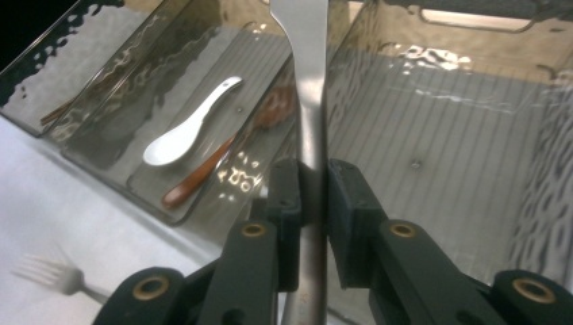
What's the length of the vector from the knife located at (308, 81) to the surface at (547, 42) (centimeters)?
I'd say 25.9 cm.
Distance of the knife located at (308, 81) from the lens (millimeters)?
89 mm.
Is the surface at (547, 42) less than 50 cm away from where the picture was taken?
yep
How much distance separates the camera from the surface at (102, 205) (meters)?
It's roughly 0.310 m from the lens.
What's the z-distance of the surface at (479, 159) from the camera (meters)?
0.227 m.
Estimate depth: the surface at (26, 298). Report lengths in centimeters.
It's roughly 28.1 cm from the lens.
